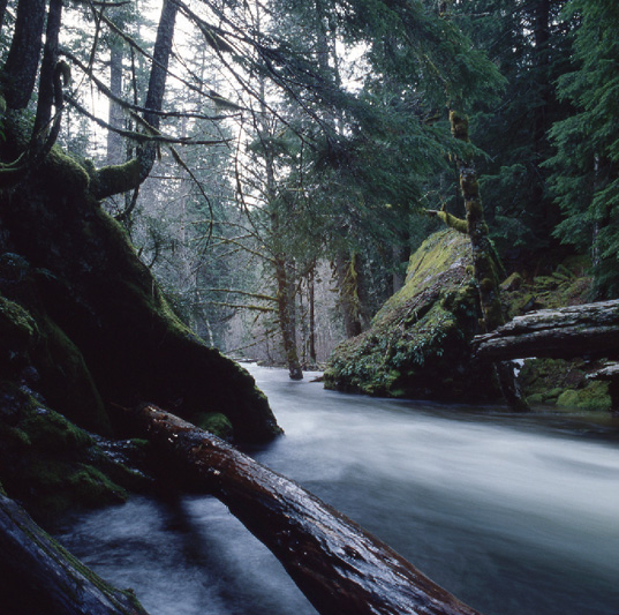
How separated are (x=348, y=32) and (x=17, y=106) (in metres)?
3.15

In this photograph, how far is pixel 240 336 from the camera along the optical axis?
23489 mm

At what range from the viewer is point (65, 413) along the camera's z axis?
3.45 m

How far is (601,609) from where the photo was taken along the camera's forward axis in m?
1.96

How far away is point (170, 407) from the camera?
4.59 m

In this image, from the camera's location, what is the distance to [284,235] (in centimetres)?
546

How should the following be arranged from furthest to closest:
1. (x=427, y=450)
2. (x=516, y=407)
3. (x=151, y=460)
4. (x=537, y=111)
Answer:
(x=537, y=111) → (x=516, y=407) → (x=427, y=450) → (x=151, y=460)

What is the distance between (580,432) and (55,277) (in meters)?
6.48

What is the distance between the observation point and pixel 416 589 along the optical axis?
149cm

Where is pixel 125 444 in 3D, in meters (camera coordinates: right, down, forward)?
(-1.61, 1.20, 3.63)

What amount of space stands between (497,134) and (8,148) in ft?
38.6

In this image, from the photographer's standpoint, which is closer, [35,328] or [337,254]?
[35,328]

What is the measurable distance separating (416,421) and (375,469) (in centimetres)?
235

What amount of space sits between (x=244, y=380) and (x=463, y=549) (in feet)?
10.1

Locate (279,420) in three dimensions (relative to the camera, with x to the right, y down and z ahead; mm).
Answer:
(-469, 1727, 6446)

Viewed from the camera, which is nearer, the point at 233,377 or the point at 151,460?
the point at 151,460

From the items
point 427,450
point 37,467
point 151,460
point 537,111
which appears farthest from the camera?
point 537,111

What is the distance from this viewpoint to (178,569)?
7.37 feet

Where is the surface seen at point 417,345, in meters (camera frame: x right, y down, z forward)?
(2.07, 0.75, 8.30)

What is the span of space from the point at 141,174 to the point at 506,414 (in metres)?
6.42

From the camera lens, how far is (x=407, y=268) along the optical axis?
1356 cm

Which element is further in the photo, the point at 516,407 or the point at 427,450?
the point at 516,407

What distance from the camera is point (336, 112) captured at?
3.97 metres
